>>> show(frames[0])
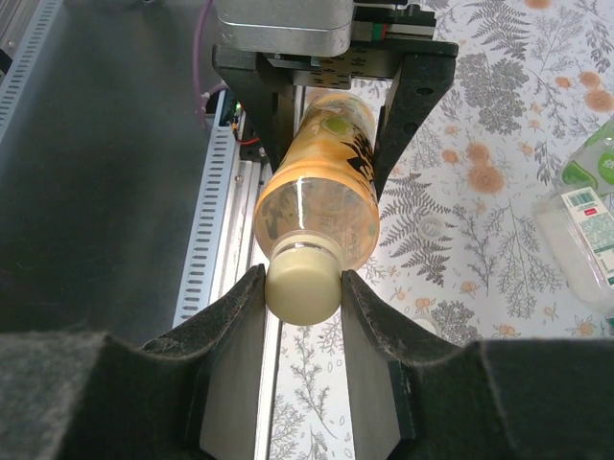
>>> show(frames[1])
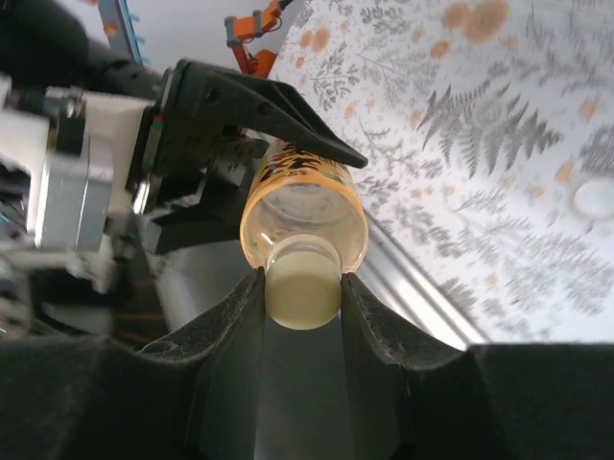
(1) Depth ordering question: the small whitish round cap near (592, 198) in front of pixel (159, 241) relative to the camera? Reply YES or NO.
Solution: NO
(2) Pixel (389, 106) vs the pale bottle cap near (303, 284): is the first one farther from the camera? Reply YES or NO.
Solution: YES
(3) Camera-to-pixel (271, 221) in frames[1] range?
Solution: About 17.2 cm from the camera.
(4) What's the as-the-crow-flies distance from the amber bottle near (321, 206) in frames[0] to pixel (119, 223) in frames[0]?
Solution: Estimated: 43.9 cm.
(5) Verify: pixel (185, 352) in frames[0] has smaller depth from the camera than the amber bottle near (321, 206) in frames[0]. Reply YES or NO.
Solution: YES
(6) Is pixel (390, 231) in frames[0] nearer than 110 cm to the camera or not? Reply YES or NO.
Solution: YES
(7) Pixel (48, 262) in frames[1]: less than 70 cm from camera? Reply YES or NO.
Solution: NO
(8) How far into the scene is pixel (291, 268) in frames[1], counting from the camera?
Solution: Close to 13.3 cm.
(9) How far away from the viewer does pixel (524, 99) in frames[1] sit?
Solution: Looks like 37.0 cm.
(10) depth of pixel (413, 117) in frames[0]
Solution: 18.7 cm or so.
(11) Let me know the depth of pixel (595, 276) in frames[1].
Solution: 31.5 cm or so.
